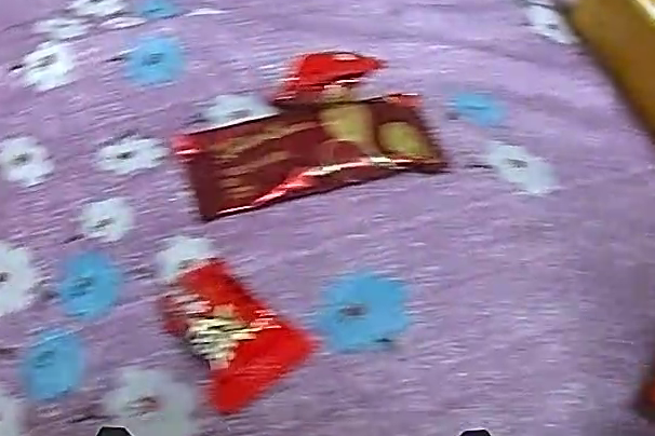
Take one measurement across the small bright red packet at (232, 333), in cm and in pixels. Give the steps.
True span ≈ 4.0 cm
Opposite edges: (183, 271), (273, 386)
Span in the image = √((273 − 183)² + (386 − 271)²) = 146 px
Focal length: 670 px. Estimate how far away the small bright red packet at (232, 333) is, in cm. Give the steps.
Depth = focal length × true span / span in the image = 670 × 4.0 / 146 = 18.4 cm
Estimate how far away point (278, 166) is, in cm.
20.7
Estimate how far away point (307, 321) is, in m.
0.183
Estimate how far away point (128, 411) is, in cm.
16.4
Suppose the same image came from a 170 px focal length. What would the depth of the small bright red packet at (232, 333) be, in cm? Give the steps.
Depth = focal length × true span / span in the image = 170 × 4.0 / 146 = 4.7 cm
